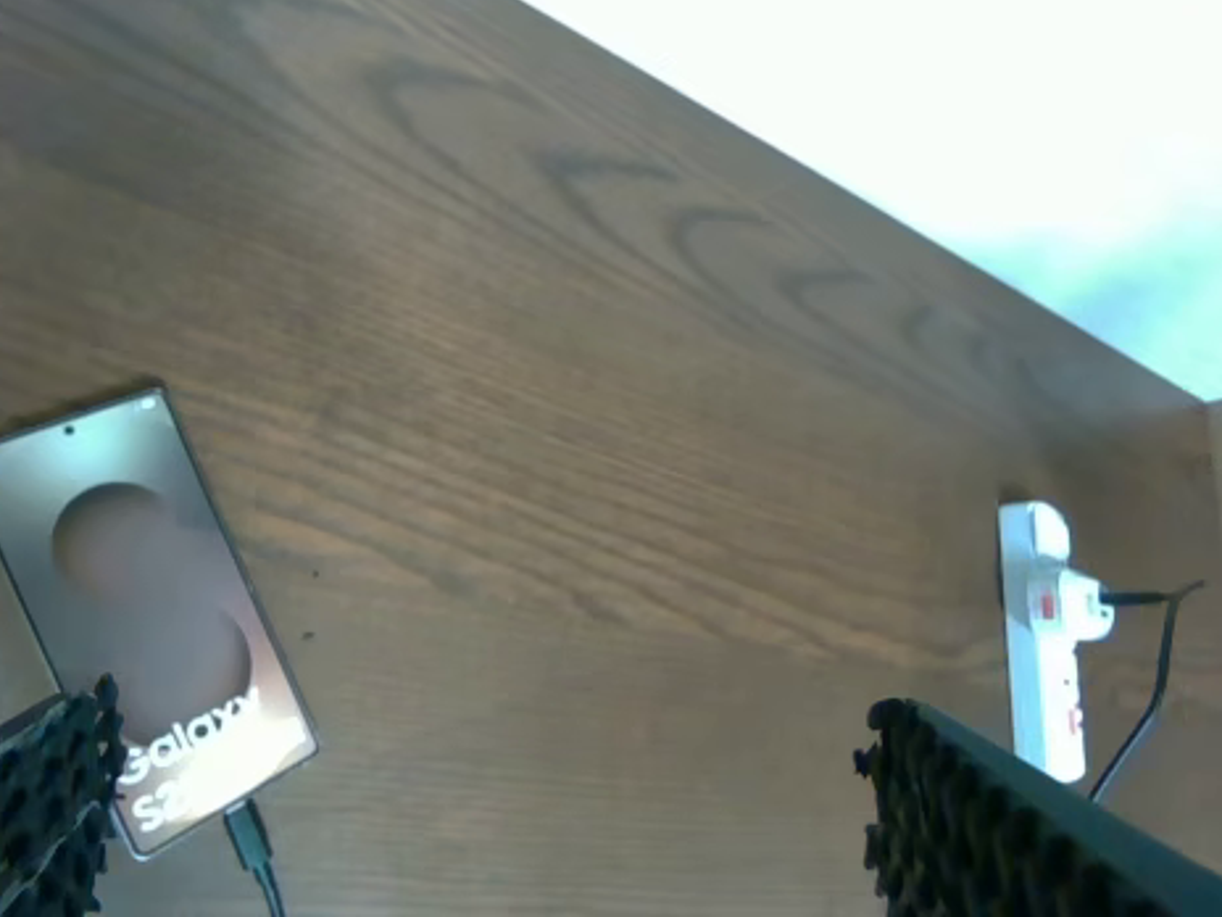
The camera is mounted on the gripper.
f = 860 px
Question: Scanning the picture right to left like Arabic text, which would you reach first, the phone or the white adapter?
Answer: the white adapter

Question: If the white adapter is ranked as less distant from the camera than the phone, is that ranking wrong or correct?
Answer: wrong

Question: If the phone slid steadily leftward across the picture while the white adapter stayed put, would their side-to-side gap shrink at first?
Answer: no

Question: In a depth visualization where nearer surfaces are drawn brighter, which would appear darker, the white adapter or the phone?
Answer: the white adapter

